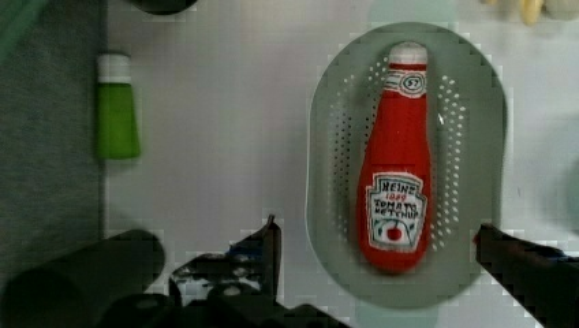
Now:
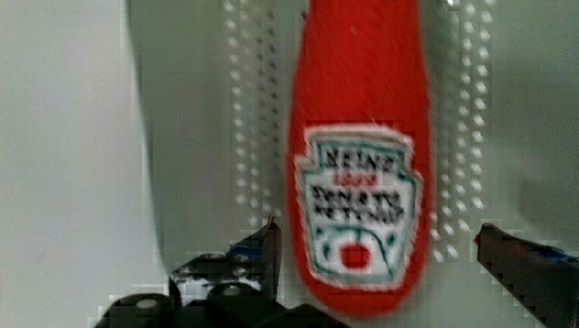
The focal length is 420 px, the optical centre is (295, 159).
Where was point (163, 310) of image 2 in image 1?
on the gripper
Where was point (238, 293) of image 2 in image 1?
on the gripper
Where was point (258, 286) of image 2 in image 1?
on the gripper
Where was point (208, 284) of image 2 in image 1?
on the gripper
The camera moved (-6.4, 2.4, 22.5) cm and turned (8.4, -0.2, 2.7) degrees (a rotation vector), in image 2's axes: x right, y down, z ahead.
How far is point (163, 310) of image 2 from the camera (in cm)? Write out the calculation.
Same point in image 1: it moves with the camera, so can't triangulate
Depth by eye ≈ 9.4 cm
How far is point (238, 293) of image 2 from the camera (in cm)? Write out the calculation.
Same point in image 1: it moves with the camera, so can't triangulate
Depth by eye ≈ 10.1 cm
